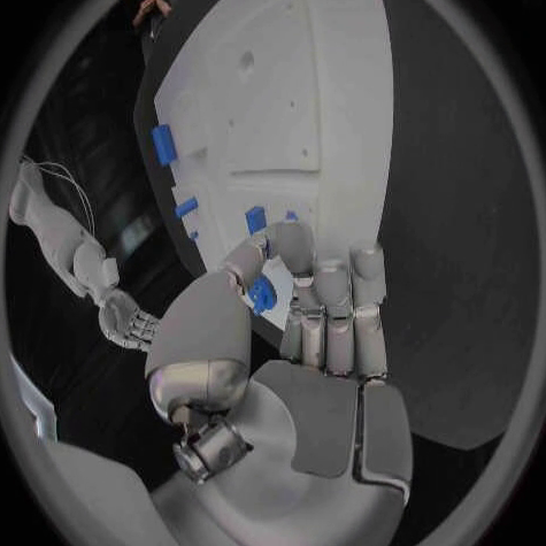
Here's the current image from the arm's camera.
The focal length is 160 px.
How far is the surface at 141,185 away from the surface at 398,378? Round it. 92 cm
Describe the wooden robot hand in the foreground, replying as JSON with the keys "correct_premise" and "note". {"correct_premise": false, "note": "The robot hand in the foreground is not wooden; it is grey and silver with a smooth, metallic-looking finish."}
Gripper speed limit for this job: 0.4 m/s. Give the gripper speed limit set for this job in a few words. 0.4 m/s
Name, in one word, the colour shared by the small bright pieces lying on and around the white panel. Blue
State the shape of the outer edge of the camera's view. Rounded, roughly circular
